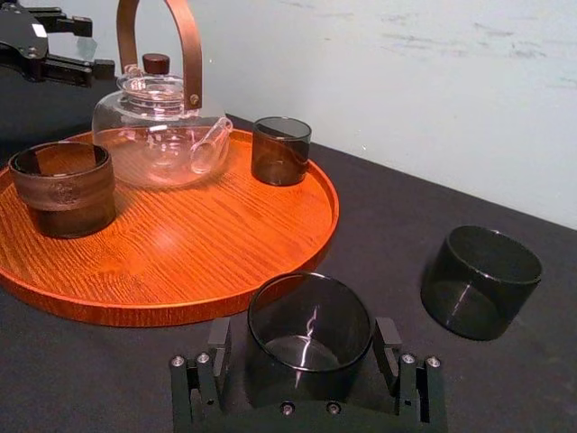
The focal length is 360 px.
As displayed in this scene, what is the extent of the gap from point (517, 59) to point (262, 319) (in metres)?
0.39

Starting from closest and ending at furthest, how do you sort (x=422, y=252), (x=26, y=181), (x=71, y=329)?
(x=71, y=329) → (x=26, y=181) → (x=422, y=252)

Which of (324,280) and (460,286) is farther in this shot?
(460,286)

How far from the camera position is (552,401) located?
0.730 ft

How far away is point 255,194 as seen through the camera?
39.1 cm

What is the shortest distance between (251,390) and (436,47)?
42.2 cm

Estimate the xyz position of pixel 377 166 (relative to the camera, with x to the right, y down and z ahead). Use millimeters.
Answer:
(121, -78, 495)

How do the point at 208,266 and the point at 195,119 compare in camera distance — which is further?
the point at 195,119

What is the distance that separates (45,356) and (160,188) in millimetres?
202

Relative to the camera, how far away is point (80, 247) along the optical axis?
285 millimetres

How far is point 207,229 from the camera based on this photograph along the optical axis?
0.33 m

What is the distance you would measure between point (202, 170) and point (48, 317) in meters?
0.19

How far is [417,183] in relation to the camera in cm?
46.5

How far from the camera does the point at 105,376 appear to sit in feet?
0.67

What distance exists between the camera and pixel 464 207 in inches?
16.78

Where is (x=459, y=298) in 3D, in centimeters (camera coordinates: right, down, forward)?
(11.9, 5.4, 24.9)

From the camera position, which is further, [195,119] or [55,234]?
[195,119]

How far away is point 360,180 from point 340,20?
8.39 inches

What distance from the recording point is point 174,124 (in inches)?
13.44

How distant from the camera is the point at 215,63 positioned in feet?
1.95

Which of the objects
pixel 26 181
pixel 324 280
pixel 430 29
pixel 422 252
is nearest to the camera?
pixel 324 280

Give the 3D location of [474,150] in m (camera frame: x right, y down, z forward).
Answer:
(0.231, -0.090, 0.441)

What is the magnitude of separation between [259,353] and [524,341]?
0.691ft
